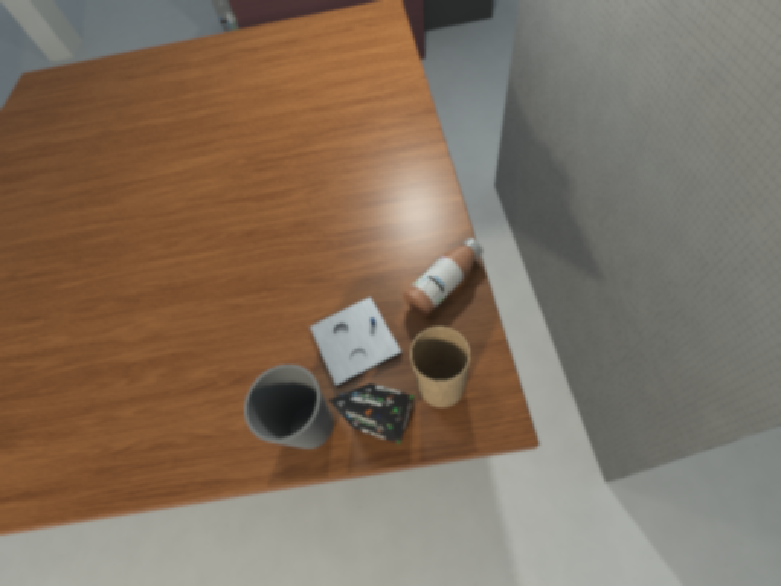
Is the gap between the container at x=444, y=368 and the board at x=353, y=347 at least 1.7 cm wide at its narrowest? yes
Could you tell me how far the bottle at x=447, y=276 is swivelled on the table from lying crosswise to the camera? 46 degrees
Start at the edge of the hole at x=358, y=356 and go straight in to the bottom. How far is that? 0.3 cm
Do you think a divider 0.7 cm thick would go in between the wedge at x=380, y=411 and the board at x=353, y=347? yes
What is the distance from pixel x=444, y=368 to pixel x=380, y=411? 13.9 cm
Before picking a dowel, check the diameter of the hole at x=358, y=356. 2.2 cm
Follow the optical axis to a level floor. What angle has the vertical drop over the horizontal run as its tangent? 59 degrees
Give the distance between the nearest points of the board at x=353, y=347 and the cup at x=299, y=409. 2.6 cm
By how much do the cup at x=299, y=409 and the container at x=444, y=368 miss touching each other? 9.8 cm
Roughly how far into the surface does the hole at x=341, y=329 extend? 0.7 cm
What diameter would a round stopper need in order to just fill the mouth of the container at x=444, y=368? 5.9 cm
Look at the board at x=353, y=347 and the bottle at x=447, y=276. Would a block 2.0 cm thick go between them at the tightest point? yes
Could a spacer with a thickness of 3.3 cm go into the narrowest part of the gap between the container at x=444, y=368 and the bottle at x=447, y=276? yes
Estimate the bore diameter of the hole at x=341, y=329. 2.1 cm
